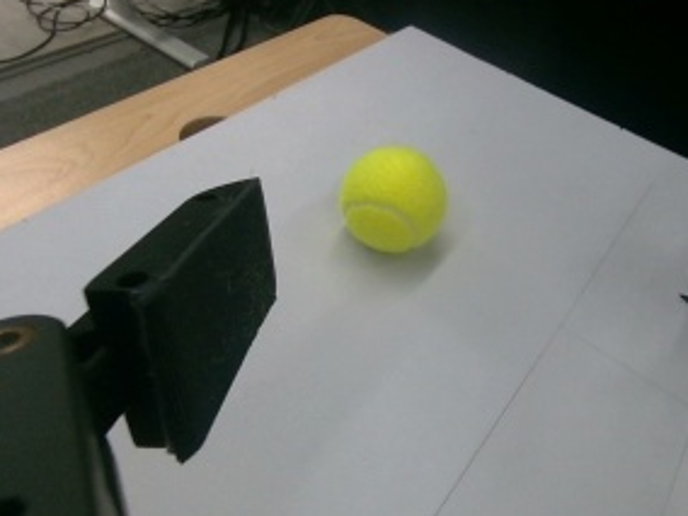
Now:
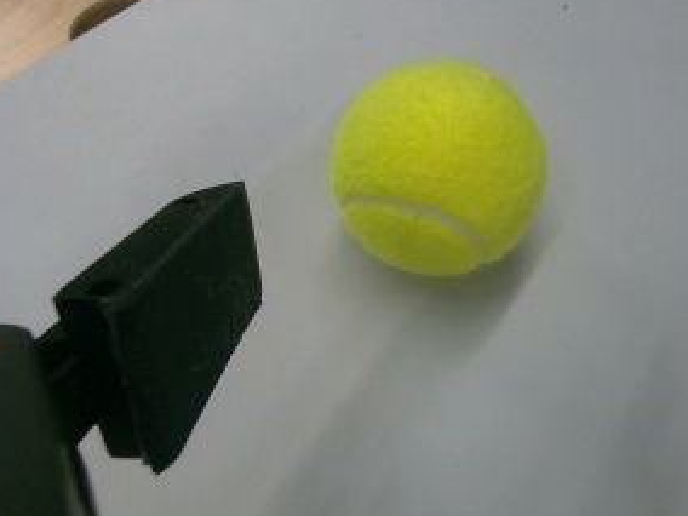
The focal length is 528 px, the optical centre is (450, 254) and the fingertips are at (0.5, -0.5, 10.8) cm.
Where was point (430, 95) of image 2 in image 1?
[389, 157]
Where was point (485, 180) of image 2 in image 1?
[415, 193]
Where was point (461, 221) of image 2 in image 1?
[403, 213]
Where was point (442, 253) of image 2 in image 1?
[394, 232]
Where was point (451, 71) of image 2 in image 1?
[400, 148]
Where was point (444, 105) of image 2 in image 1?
[396, 161]
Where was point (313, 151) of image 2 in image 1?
[324, 198]
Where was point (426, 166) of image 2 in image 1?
[388, 186]
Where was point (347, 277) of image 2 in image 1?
[343, 258]
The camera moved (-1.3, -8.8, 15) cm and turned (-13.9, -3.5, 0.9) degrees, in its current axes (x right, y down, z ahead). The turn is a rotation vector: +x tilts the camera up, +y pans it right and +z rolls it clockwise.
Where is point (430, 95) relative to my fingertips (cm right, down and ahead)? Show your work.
Same point in image 1: (389, 157)
Lens distortion: small
Corrected for the turn = (389, 157) rotated by (13.9, 3.5, -0.9) degrees = (415, 17)
Shift in y = 17 - 95 = -78 px
Pixels from centre = 17 - 254 = -237 px
Depth = (focal length * move down - pixels from centre * move ahead) / shift = (528 * (-8.8) - (-237) * 15) / (-78) = (-4646.4 - (-3555)) / (-78) = -1091.4 / (-78) = 14.0 cm
Right of the camera = (x - centre x) * depth / focal length = (430 - 450) * 14.0 / 528 = -0.5 cm
Down from the camera = (y - centre y) * depth / focal length = (95 - 254) * 14.0 / 528 = -4.2 cm
Offset = (right, down, depth) - fingertips = (-0.5, -4.2, 14.0) - (0.5, -0.5, 10.8) = (-1.0, -3.7, 3.2) cm
Between the fingers? no
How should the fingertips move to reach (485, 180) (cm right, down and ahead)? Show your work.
Same point in image 1: (415, 193)
Lens distortion: small
Corrected for the turn = (415, 193) rotated by (13.9, 3.5, -0.9) degrees = (444, 57)
Shift in y = 57 - 180 = -123 px
Pixels from centre = 57 - 254 = -197 px
Depth = (focal length * move down - pixels from centre * move ahead) / shift = (528 * (-8.8) - (-197) * 15) / (-123) = (-4646.4 - (-2955)) / (-123) = -1691.4 / (-123) = 13.8 cm
Right of the camera = (x - centre x) * depth / focal length = (485 - 450) * 13.8 / 528 = 0.9 cm
Down from the camera = (y - centre y) * depth / focal length = (180 - 254) * 13.8 / 528 = -1.9 cm
Offset = (right, down, depth) - fingertips = (0.9, -1.9, 13.8) - (0.5, -0.5, 10.8) = (0.4, -1.4, 3.0) cm
Between the fingers? no
